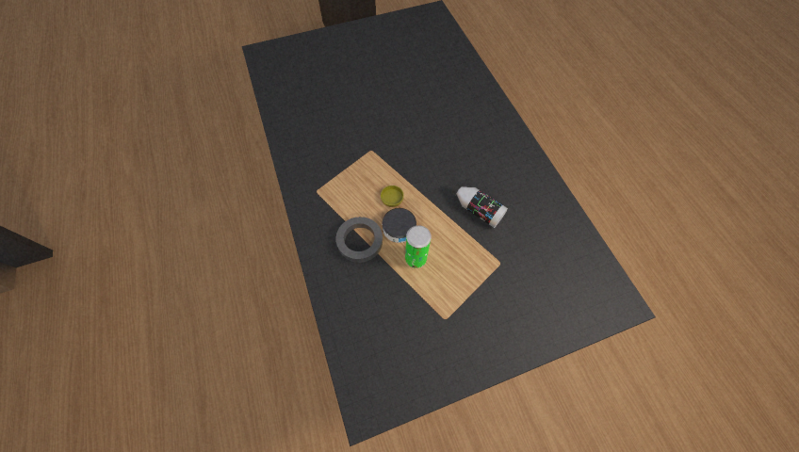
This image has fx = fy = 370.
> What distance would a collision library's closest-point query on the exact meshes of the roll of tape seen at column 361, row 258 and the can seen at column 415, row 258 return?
2.5 inches
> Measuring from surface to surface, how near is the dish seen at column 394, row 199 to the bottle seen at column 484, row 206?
4.9 inches
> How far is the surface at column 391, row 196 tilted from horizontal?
0°
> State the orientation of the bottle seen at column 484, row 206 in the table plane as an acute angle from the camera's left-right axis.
39°
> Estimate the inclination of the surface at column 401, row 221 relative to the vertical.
90°
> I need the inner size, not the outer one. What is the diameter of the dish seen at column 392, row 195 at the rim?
2.3 inches
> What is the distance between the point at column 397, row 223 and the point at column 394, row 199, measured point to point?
3.7 inches
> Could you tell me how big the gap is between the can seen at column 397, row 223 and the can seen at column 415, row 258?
0.9 inches
